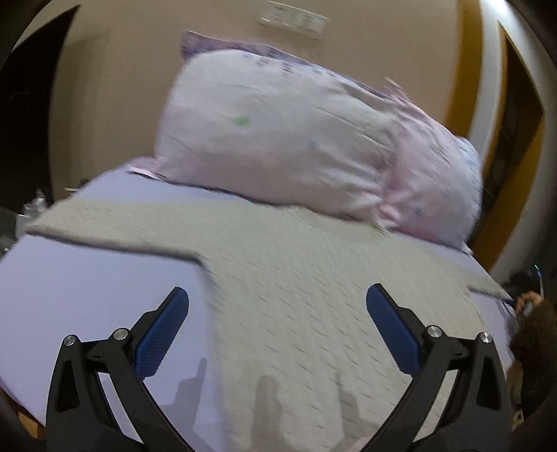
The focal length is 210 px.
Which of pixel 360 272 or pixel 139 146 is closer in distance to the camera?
pixel 360 272

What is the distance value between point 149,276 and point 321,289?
181 mm

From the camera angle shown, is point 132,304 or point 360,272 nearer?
point 132,304

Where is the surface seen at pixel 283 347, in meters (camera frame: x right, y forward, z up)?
(0.006, 0.152, -0.094)

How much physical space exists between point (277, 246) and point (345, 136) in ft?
0.821

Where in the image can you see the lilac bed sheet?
(87, 296)

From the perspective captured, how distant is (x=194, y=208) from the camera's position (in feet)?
1.003

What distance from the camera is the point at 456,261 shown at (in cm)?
45.1

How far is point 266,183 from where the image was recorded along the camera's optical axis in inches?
14.53

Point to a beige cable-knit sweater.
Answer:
(296,278)

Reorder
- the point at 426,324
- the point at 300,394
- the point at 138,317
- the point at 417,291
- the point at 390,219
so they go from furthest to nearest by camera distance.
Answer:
the point at 390,219, the point at 417,291, the point at 426,324, the point at 138,317, the point at 300,394

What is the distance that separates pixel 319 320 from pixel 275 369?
0.231 ft

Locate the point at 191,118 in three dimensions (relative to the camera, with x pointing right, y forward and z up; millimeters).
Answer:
(-149, 321, 193)

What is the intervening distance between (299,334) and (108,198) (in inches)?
13.18

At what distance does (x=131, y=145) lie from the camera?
0.480 meters

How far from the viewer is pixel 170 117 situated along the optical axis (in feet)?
1.074

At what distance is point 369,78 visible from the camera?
43.7 centimetres

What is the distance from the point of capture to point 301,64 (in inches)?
13.37

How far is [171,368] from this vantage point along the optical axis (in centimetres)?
11.4
